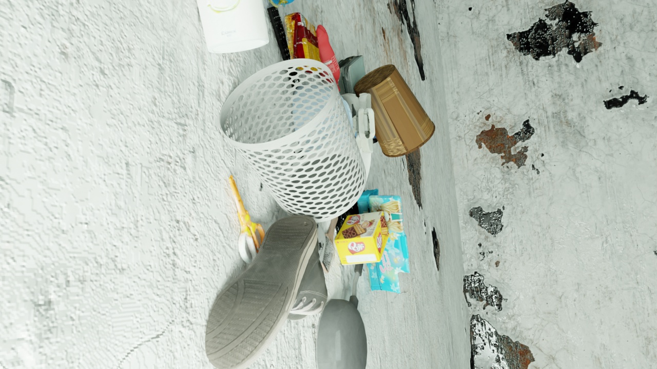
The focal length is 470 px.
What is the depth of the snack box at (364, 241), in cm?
96.1
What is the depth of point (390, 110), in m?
0.977
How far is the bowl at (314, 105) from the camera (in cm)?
87.3
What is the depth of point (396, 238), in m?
1.029
